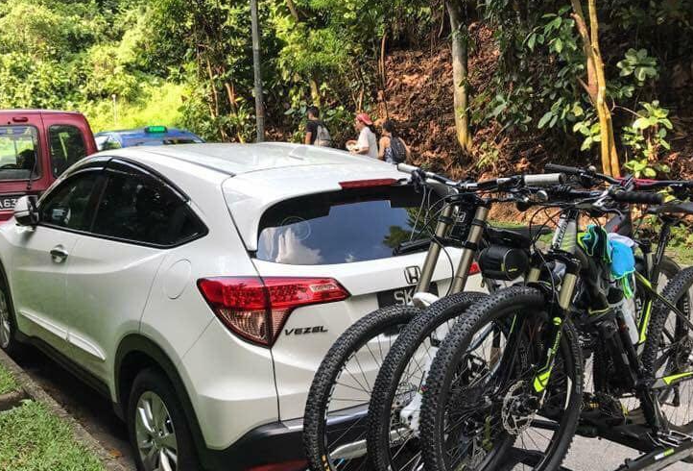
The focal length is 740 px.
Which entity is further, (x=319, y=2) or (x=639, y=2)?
(x=319, y=2)

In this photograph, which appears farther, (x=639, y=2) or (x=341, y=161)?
(x=639, y=2)

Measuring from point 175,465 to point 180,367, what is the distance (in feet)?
1.85

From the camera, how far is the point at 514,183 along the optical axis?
2907 mm

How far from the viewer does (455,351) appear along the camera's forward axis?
2514 mm

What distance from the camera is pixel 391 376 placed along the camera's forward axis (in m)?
2.61

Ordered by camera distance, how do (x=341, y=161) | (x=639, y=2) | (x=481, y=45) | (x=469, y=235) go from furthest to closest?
(x=481, y=45), (x=639, y=2), (x=341, y=161), (x=469, y=235)

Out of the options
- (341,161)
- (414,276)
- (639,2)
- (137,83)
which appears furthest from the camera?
(137,83)

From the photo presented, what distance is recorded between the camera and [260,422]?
317 cm

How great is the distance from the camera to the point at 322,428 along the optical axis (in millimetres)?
2829

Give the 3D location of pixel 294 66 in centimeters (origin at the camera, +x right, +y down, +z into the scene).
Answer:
(-133, -427, 1902)

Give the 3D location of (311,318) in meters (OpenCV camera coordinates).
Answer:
(-0.15, 0.36, 3.23)

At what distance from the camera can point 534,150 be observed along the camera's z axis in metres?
13.5

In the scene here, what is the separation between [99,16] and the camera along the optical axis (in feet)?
144

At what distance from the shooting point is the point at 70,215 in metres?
4.86

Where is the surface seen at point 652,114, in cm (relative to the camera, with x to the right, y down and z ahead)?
(448, -176, 1098)

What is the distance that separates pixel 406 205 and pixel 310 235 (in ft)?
2.23

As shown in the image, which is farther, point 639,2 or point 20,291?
point 639,2

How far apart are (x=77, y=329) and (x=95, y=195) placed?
823 millimetres

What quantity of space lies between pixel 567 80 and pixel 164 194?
29.4 feet

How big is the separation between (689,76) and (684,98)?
0.42 metres

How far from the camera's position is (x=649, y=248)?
3648 millimetres

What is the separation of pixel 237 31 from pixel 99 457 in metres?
18.4
